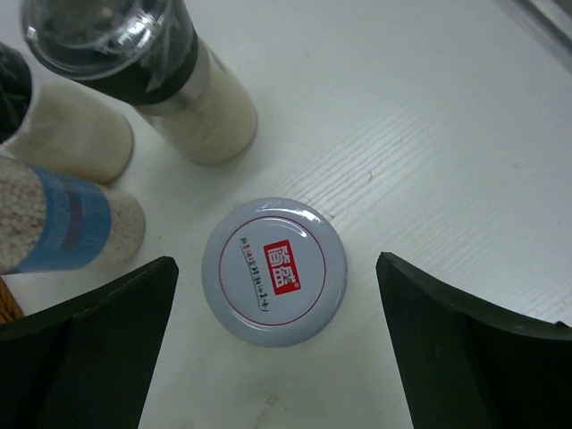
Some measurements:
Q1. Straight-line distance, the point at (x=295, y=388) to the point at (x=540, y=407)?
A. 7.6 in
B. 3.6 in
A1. A

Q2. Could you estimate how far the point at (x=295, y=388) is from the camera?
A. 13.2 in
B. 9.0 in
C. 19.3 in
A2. B

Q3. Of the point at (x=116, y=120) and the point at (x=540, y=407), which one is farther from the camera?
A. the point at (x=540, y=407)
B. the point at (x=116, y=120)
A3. B

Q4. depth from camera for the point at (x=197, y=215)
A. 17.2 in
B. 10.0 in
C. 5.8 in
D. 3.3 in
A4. B

